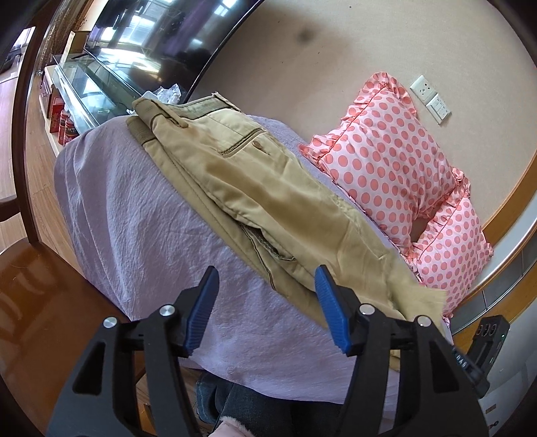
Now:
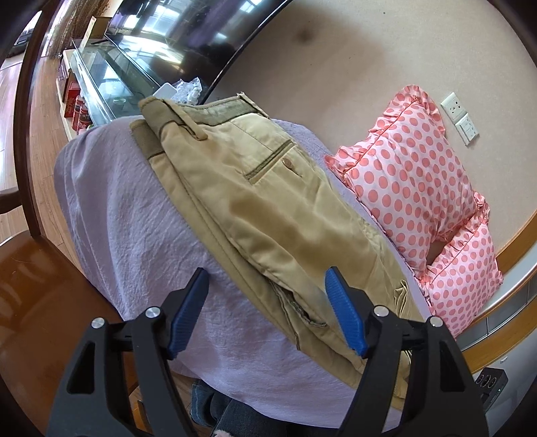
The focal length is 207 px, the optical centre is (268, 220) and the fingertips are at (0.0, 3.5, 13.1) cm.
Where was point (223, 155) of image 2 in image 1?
[200, 138]
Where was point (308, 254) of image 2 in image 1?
[276, 208]
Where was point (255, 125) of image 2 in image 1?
[227, 117]
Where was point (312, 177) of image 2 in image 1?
[279, 155]
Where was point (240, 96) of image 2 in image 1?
[214, 95]
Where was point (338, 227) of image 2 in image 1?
[306, 192]
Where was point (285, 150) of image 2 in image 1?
[254, 135]
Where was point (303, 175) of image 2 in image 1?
[271, 153]
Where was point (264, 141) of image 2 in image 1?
[236, 129]
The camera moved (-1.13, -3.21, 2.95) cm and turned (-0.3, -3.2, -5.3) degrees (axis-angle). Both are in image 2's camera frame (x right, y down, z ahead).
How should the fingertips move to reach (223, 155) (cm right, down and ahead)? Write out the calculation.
Match in image 1: (200, 138)
Lens distortion: too large to triangulate
Estimated depth ≈ 13.8 cm
Right of the camera ≈ -3.2 cm
Down from the camera ≈ -4.6 cm
Offset = (right, down, depth) − fingertips = (-3.2, -4.6, 13.8) − (0.0, 3.5, 13.1) = (-3.2, -8.1, 0.7) cm
Between the fingers? no
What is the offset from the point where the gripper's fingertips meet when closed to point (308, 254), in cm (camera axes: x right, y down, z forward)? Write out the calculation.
Match in image 1: (276, 208)
Lens distortion: small
Without the rotation = (276, 208) rotated by (0.3, 3.2, 5.3) degrees = (289, 208)
Disparity in y = 208 − 254 = -46 px
Pixels from centre = 208 − 220 = -12 px
Depth = (focal length × move down − pixels from centre × move ahead) ÷ disparity = (207 × (-3.21) − (-12) × 2.95) ÷ (-46) = (-664.47 − (-35.4)) ÷ (-46) = -629.07 ÷ (-46) = 13.7 cm
Right of the camera ≈ 2.8 cm
Down from the camera ≈ 2.4 cm
Offset = (right, down, depth) − fingertips = (2.8, 2.4, 13.7) − (0.0, 3.5, 13.1) = (2.8, -1.1, 0.6) cm
Between the fingers? maybe
